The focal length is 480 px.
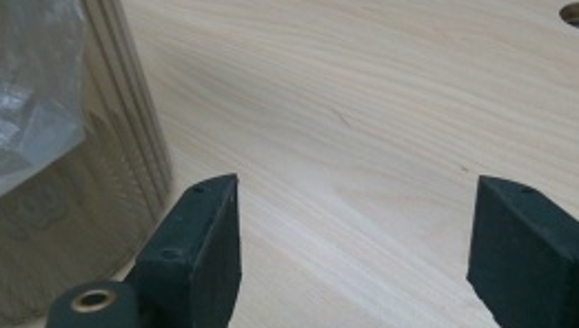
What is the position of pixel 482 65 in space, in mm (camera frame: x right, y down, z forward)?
(144, -73, 353)

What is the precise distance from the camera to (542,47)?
361 mm

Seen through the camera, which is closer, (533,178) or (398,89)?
(533,178)

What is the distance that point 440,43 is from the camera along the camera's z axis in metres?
0.38

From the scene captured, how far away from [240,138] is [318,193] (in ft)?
0.24

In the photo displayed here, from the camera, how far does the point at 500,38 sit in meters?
0.38

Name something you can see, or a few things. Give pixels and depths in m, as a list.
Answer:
- pale wooden worktop (422,103): 0.329 m
- ribbed bin (56,236): 0.221 m

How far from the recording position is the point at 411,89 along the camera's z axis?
34.0 cm

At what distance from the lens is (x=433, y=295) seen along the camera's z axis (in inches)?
8.90

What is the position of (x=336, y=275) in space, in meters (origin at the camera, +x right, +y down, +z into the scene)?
(0.024, 0.056, 0.241)

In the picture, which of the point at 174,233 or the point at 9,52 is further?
the point at 9,52

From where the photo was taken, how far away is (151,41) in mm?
430

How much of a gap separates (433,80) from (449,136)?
0.198ft

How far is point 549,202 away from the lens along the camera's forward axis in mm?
86

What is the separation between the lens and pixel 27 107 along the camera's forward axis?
17.5 cm

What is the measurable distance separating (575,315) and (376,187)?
0.21 metres

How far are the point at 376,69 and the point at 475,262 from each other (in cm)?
27.5

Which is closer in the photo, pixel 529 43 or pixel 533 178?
pixel 533 178
